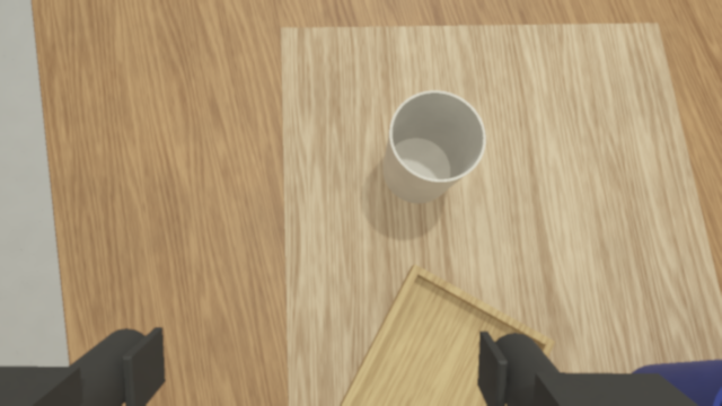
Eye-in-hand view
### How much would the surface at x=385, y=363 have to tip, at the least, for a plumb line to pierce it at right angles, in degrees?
~0°

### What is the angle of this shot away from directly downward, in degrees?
~14°

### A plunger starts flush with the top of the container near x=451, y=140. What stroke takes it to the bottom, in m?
~0.067 m

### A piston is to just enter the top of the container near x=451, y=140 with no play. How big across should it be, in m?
~0.056 m

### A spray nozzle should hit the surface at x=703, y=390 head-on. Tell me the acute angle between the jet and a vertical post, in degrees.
~82°

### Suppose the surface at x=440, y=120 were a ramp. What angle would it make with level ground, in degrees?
~87°

